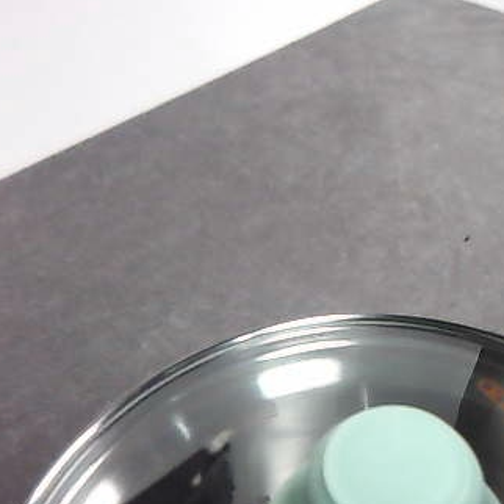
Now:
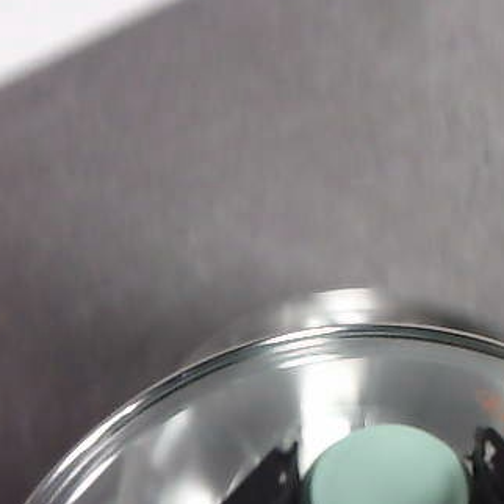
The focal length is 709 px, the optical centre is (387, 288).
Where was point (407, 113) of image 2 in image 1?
[377, 204]
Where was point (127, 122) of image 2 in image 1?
[75, 238]
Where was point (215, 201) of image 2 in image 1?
[171, 305]
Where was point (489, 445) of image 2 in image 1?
on the gripper
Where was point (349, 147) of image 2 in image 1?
[318, 240]
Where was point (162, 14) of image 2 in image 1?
[115, 138]
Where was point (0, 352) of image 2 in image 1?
out of view
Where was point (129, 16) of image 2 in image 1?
[81, 142]
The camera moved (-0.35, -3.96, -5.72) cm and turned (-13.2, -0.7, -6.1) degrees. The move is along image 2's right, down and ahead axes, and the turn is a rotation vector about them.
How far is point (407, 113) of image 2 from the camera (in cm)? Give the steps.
In image 1: (377, 204)
Lens distortion: small
Without the rotation = (377, 204) rotated by (13.2, 0.7, 6.1) degrees = (404, 31)
Parallax in y = 31 - 113 = -82 px
Pixels from centre = 31 - 288 = -257 px
Depth = (focal length * move down - pixels from centre * move ahead) / parallax = (709 * (-3.96) - (-257) * (-5.72)) / (-82) = (-2807.64 - 1470.04) / (-82) = -4277.68 / (-82) = 52.2 cm
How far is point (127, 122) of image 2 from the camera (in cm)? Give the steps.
In image 1: (75, 238)
Lens distortion: small
Without the rotation = (75, 238) rotated by (13.2, 0.7, 6.1) degrees = (86, 34)
Parallax in y = 34 - 122 = -88 px
Pixels from centre = 34 - 288 = -254 px
Depth = (focal length * move down - pixels from centre * move ahead) / parallax = (709 * (-3.96) - (-254) * (-5.72)) / (-88) = (-2807.64 - 1452.88) / (-88) = -4260.52 / (-88) = 48.4 cm
